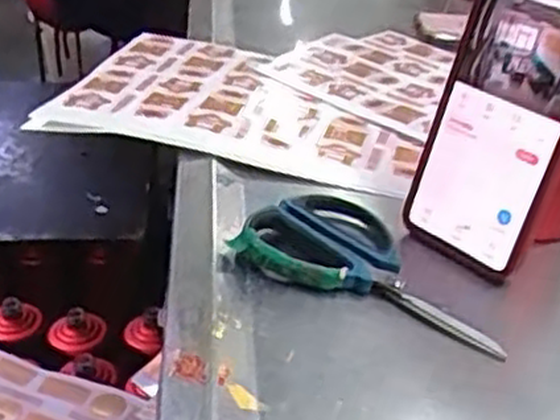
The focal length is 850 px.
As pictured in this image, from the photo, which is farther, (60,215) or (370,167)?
(60,215)

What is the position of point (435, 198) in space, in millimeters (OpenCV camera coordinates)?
(94, -6, 523)

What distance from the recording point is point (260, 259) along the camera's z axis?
48.5 cm

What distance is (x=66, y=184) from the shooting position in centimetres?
134.1

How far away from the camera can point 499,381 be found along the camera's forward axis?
16.59 inches

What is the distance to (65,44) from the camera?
1869 mm

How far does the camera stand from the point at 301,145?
0.642m

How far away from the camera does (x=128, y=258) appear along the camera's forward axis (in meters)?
1.211

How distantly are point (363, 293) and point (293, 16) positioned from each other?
1106 mm

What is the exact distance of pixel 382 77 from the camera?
0.778 m

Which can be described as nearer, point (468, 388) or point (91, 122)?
point (468, 388)

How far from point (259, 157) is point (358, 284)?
16.4 centimetres

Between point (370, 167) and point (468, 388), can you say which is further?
point (370, 167)

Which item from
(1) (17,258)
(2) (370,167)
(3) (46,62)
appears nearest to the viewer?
(2) (370,167)

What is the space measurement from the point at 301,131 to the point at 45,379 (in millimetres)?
486

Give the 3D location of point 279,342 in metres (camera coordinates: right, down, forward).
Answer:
(0.000, 0.067, 0.427)

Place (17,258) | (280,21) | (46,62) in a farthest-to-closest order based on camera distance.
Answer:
(46,62)
(280,21)
(17,258)

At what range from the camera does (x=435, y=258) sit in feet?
1.718

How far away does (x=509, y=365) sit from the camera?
433mm

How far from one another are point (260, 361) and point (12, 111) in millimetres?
1215

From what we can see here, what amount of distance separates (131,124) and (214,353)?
0.251m

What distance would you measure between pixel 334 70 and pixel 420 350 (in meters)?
0.406

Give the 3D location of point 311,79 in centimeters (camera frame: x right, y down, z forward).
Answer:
(2.7, -11.2, 75.3)
